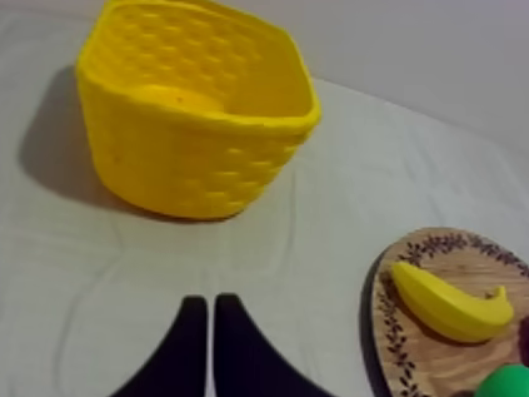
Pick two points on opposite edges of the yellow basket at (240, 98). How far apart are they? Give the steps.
Physical size ≈ 17.0 cm
Opposite edges: (76, 68), (296, 147)
Size in the image = √((296 − 76)² + (147 − 68)²) = 234 px
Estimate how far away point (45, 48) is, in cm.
56.4
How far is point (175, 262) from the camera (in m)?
0.37
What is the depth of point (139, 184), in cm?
36.9
